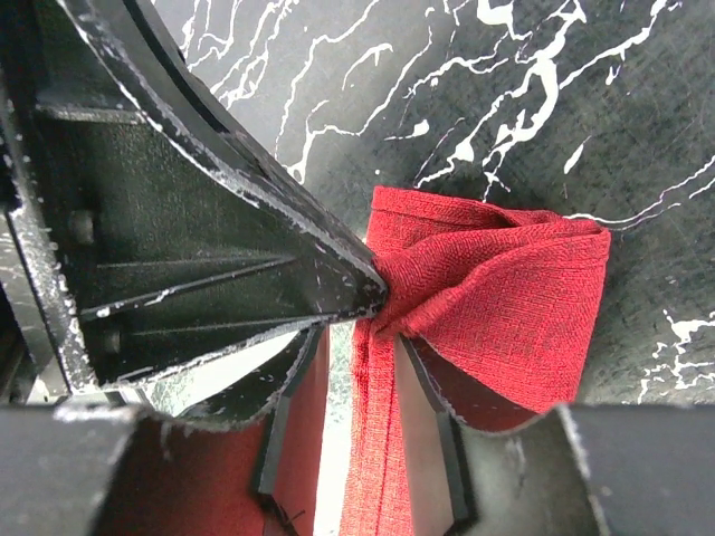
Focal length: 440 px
Which is at less depth: the point at <368, 489> or the point at <484, 277>?
Answer: The point at <484, 277>.
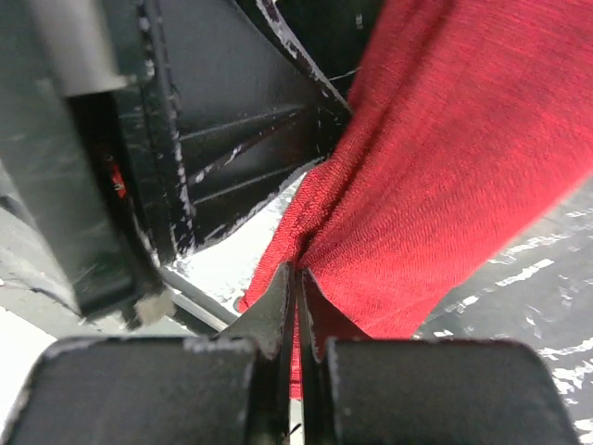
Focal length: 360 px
Which is at less depth: the point at <1, 224> or the point at <188, 34>?
Answer: The point at <188, 34>.
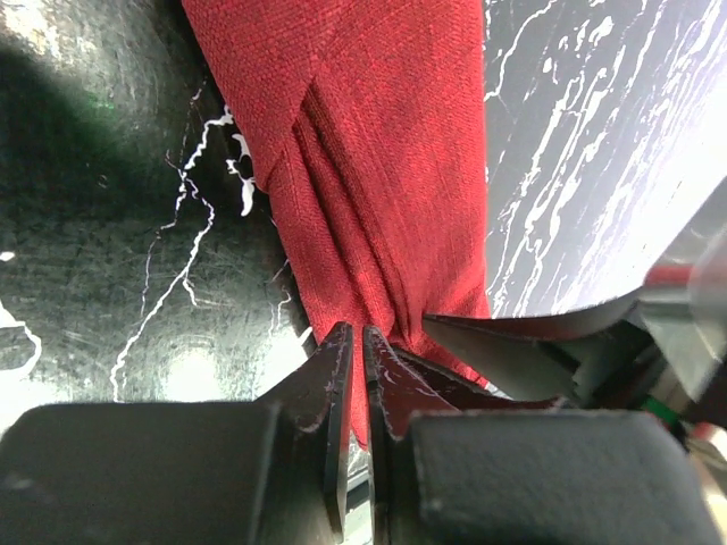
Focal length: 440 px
Which is at less depth: the point at <353, 477> or the point at <158, 502>?
Answer: The point at <158, 502>.
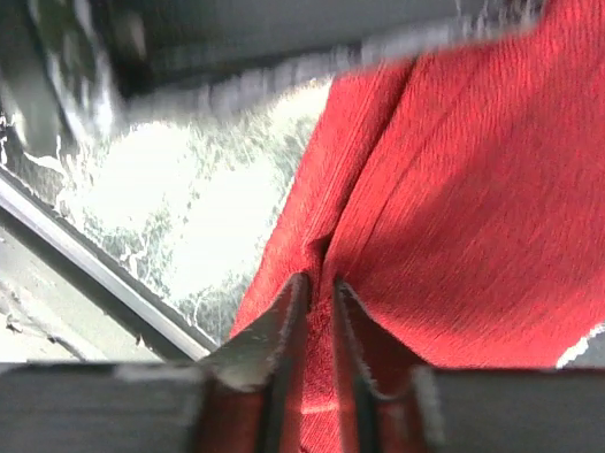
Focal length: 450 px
Which is at less depth: the point at <222, 236> or the point at <476, 128>?
Answer: The point at <476, 128>.
